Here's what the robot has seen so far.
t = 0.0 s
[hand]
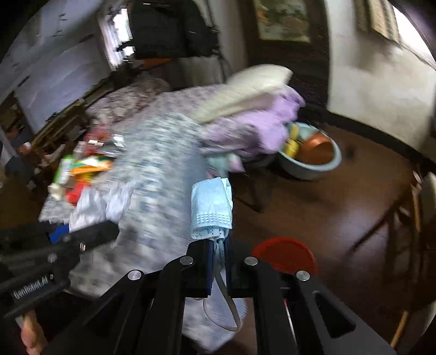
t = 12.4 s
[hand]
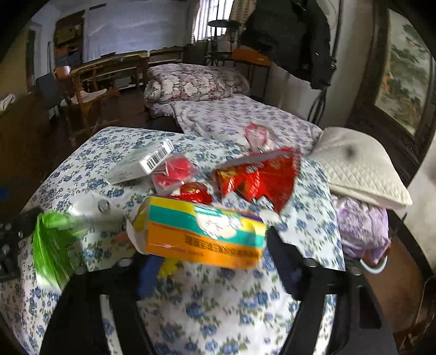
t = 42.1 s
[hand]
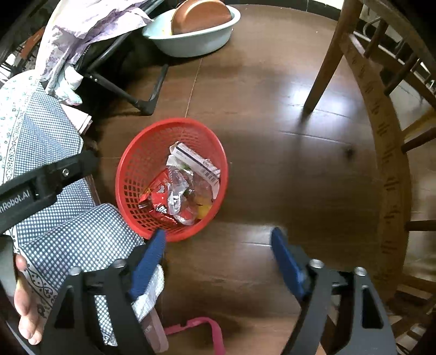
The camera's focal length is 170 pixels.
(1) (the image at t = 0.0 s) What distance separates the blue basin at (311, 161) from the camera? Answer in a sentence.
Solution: Measured from the camera, the blue basin at (311, 161) is 74cm away.
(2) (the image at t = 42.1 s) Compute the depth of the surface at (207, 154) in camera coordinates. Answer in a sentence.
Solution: The distance from the camera to the surface at (207, 154) is 32cm.
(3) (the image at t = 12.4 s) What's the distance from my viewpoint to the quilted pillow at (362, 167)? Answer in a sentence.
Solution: Relative to the camera, the quilted pillow at (362, 167) sits at a depth of 34cm.
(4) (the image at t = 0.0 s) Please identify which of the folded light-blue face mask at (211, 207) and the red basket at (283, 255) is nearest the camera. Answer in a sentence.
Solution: For the folded light-blue face mask at (211, 207) versus the red basket at (283, 255), closer to the camera is the folded light-blue face mask.
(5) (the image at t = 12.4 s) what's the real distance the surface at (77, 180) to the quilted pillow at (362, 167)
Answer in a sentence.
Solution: The distance from the surface at (77, 180) to the quilted pillow at (362, 167) is 65cm.
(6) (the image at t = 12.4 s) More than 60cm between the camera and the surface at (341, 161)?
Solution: Nope
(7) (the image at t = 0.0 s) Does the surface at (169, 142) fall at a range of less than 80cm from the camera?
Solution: Yep
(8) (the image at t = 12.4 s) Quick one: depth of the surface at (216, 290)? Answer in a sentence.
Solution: Looking through the camera, the surface at (216, 290) is about 13cm away.
